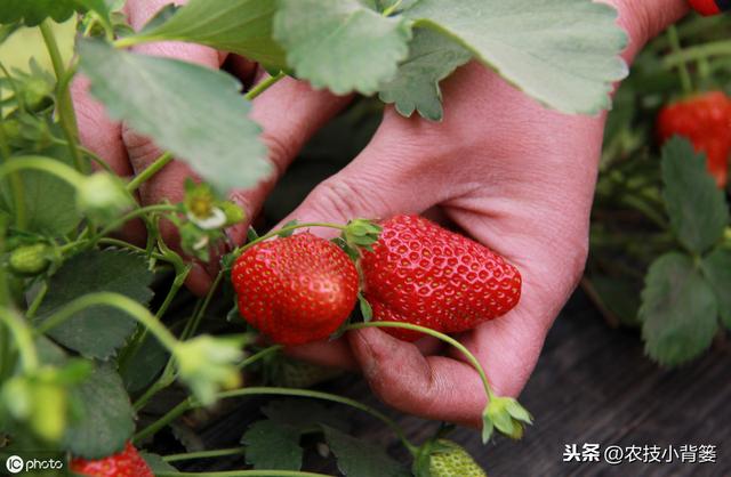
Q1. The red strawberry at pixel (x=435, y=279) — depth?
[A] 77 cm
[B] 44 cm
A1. B

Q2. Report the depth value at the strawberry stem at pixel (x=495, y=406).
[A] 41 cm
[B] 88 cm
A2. A

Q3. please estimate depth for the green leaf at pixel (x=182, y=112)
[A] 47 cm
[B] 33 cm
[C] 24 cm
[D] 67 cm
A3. B

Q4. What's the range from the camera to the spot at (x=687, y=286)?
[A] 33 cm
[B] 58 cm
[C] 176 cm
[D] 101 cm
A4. B

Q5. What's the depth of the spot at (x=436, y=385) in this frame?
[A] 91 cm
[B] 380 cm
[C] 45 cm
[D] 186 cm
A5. C

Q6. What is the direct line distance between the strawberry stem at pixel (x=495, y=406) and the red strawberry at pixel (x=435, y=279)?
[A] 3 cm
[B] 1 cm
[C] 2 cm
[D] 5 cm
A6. D

